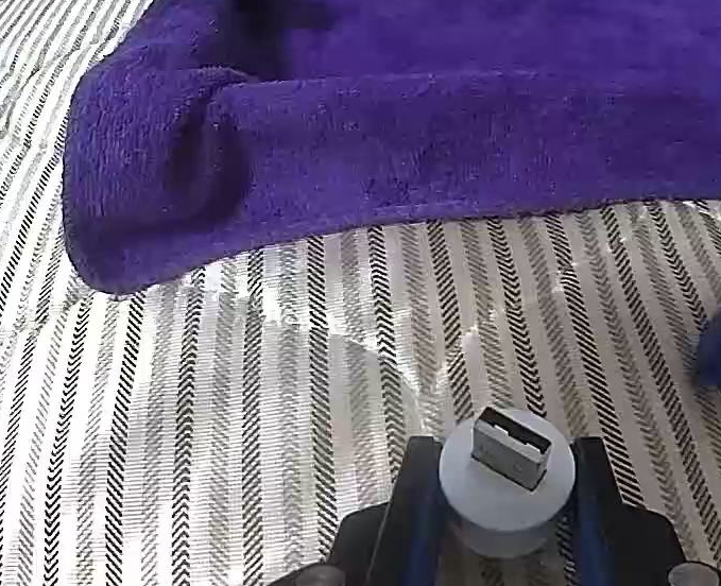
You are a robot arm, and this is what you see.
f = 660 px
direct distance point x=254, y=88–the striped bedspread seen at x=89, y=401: 8.4 centimeters
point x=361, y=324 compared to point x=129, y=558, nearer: point x=129, y=558
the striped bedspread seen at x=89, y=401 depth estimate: 14.7 centimeters
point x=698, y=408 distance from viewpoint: 13.2 centimeters
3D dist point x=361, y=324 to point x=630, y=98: 8.7 centimeters
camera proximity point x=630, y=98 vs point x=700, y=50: point x=630, y=98
